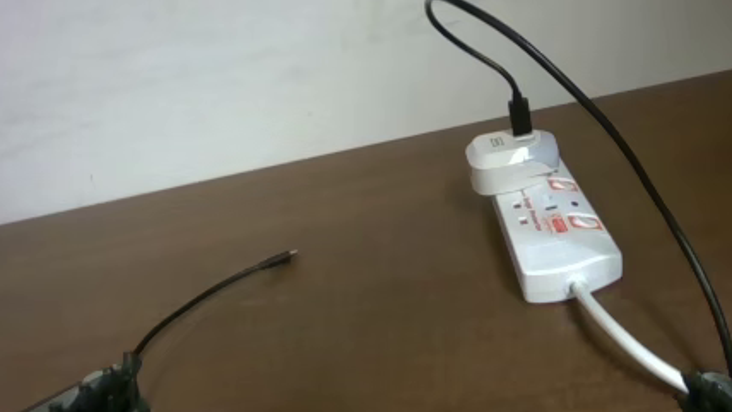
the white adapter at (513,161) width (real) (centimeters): 4.6
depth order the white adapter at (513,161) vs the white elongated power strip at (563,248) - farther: white adapter
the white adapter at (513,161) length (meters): 0.066
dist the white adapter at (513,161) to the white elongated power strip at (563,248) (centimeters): 8.9
